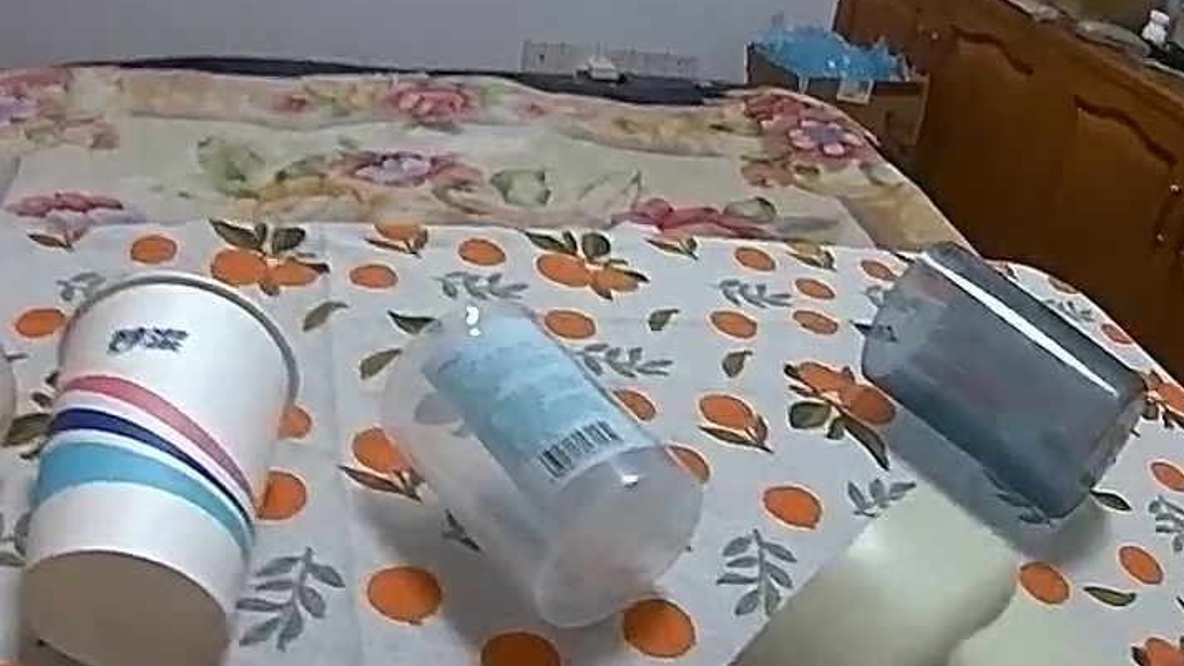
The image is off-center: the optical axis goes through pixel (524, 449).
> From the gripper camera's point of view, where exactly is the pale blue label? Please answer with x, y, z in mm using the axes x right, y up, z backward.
(6, -4, -251)
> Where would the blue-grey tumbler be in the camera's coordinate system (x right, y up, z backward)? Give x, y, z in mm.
(170, 21, -335)
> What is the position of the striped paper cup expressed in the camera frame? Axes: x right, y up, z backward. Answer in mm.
(-81, -9, -217)
